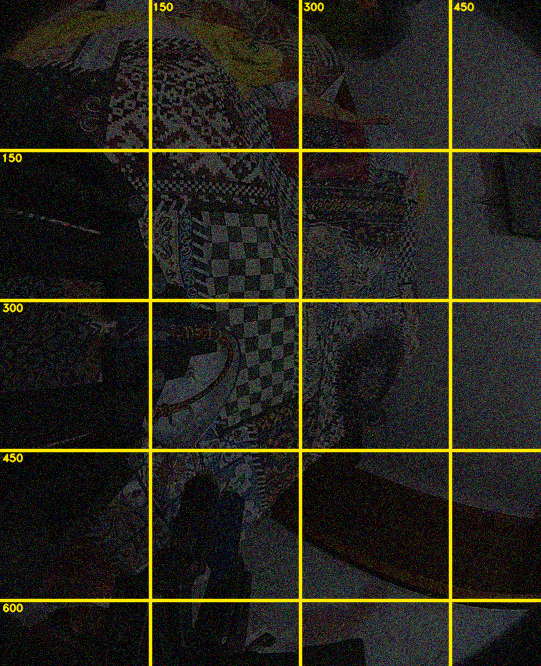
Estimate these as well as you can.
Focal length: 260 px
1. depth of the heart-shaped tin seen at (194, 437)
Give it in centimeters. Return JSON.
{"estimate_cm": 18.1}
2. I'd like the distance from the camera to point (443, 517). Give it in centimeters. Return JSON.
{"estimate_cm": 118.6}
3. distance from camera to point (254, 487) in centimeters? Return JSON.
{"estimate_cm": 28.3}
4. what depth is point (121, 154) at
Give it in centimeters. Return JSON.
{"estimate_cm": 12.6}
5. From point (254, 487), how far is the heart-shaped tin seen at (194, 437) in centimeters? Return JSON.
{"estimate_cm": 15.8}
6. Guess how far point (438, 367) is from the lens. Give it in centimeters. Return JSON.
{"estimate_cm": 126.8}
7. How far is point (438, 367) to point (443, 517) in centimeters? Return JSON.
{"estimate_cm": 119.3}
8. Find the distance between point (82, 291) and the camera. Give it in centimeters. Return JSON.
{"estimate_cm": 13.4}
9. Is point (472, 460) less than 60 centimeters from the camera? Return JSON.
{"estimate": false}
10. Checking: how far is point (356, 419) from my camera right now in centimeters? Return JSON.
{"estimate_cm": 62.6}
